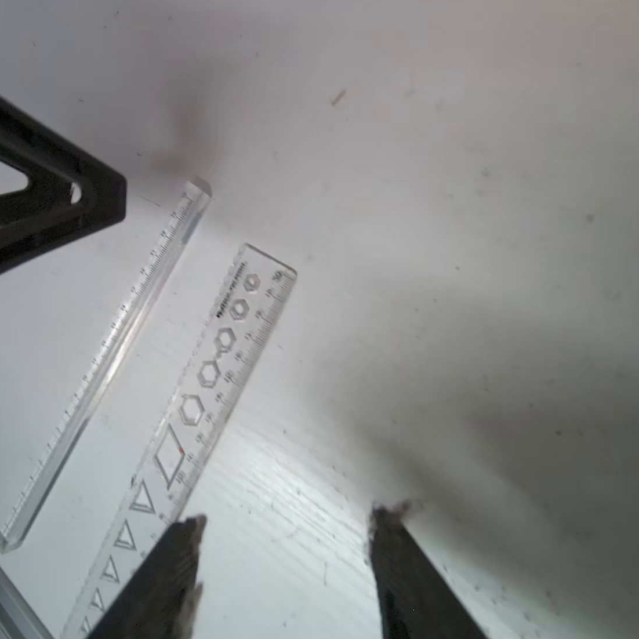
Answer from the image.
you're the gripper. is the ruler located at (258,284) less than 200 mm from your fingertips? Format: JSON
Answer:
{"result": true}
